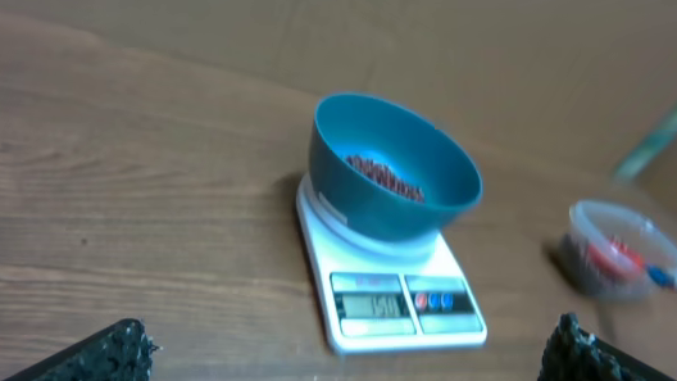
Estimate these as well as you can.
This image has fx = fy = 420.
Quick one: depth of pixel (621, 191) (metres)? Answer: 0.892
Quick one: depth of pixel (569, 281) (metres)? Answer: 0.515
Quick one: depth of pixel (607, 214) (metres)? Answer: 0.552
